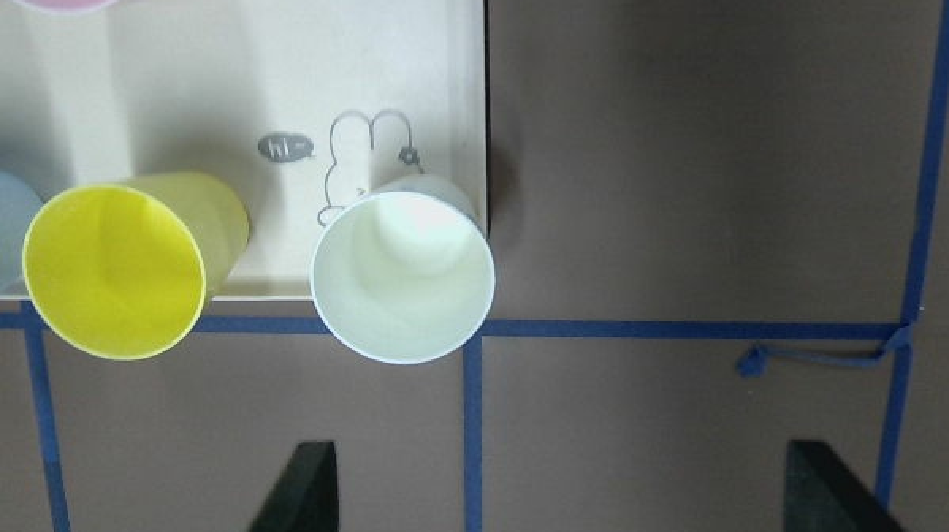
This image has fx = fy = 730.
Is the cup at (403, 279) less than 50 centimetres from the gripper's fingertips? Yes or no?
Yes.

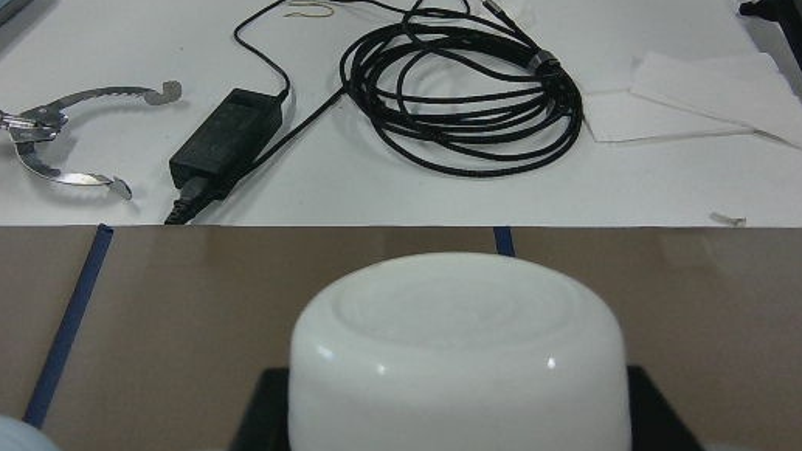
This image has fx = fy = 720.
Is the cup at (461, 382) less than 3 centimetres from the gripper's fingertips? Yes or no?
No.

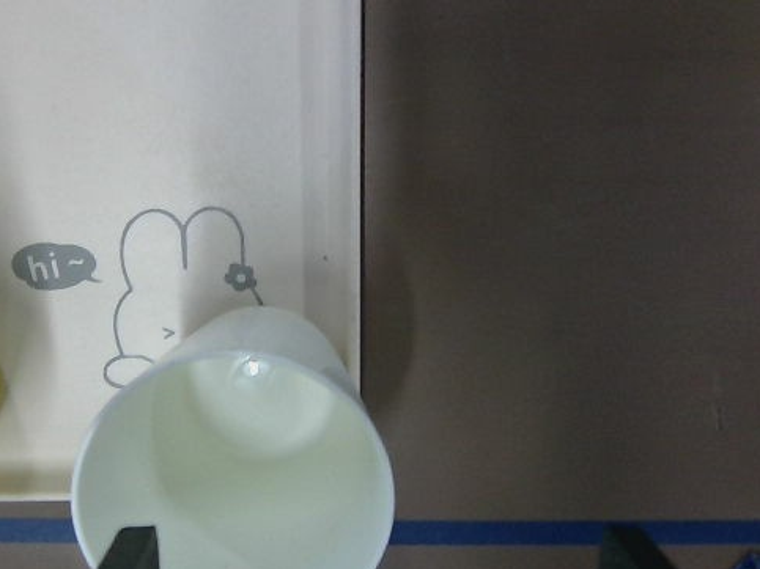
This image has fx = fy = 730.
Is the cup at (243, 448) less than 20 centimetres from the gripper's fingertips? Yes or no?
Yes.

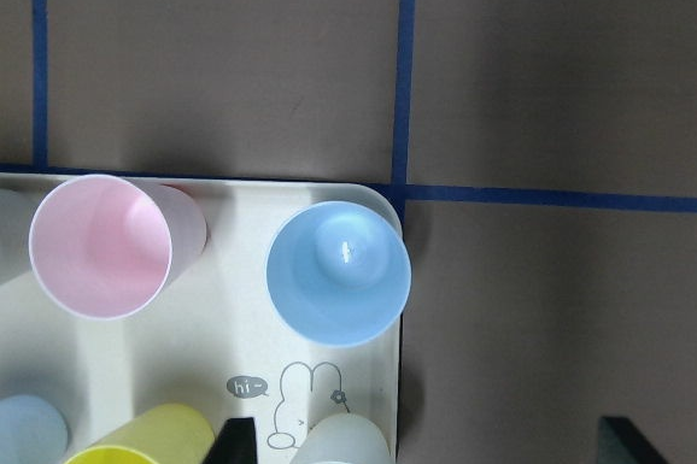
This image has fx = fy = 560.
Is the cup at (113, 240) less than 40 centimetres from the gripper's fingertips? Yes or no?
Yes.

